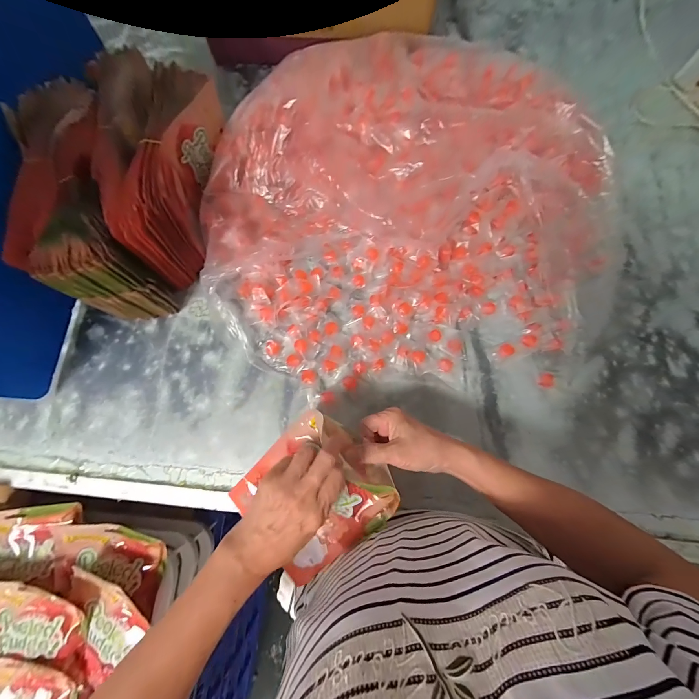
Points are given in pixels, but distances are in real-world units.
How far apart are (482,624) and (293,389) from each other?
0.34 meters

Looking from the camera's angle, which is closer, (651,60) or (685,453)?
(685,453)

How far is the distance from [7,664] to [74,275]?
1.697 ft

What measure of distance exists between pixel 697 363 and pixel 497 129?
1.586 ft

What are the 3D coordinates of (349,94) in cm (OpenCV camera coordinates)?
(0.0, -40.0, 46.1)

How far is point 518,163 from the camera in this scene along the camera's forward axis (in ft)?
1.38

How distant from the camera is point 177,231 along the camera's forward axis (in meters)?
0.41

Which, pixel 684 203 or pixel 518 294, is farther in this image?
pixel 684 203

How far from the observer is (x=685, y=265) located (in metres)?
0.49

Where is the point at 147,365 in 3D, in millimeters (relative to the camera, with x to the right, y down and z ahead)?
(-325, 25, 472)

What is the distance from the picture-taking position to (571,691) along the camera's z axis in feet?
0.53

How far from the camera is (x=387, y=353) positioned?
1.523ft

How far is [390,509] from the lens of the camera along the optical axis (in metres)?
0.32

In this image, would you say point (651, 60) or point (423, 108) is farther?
point (651, 60)

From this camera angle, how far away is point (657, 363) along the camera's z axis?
45.4cm

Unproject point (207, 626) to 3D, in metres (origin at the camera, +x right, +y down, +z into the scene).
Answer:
(-0.119, 0.231, 0.245)

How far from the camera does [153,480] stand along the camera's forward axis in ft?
1.41

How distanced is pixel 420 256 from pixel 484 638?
17.10 inches

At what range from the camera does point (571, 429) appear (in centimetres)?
43.4

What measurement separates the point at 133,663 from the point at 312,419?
0.772 feet

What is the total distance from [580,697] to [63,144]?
2.343ft
